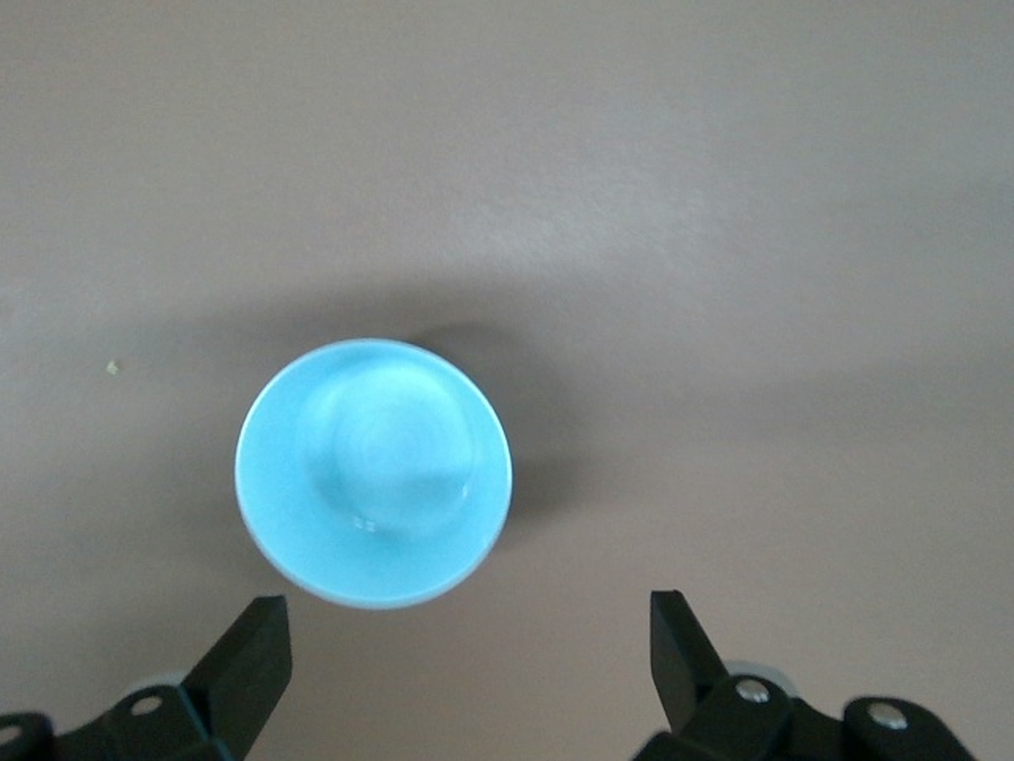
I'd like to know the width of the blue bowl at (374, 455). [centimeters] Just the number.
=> 11.9
